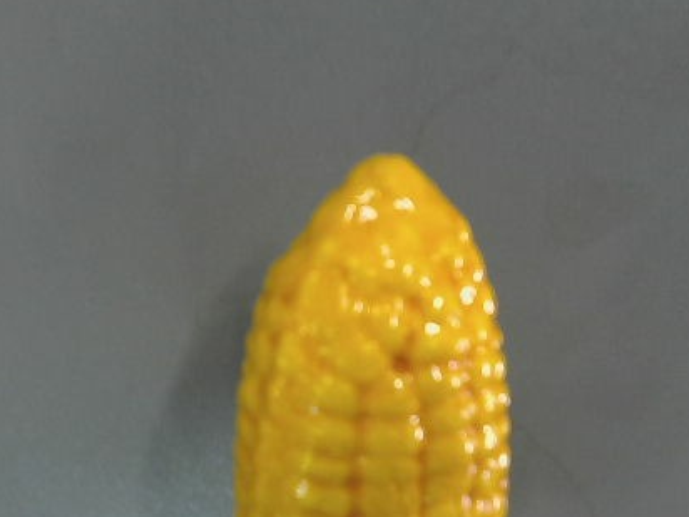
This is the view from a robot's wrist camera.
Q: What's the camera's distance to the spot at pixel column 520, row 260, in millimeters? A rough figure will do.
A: 168
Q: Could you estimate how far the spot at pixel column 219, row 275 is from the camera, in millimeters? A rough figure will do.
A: 167
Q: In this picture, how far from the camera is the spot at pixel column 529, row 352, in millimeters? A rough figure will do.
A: 173
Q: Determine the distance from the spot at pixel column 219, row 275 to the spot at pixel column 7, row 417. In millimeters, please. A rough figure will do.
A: 61
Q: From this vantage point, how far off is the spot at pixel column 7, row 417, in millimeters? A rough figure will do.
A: 173
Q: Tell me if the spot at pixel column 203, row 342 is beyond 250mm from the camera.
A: No
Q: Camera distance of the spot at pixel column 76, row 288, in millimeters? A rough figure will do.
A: 167
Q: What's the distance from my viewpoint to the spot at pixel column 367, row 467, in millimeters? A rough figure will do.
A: 117
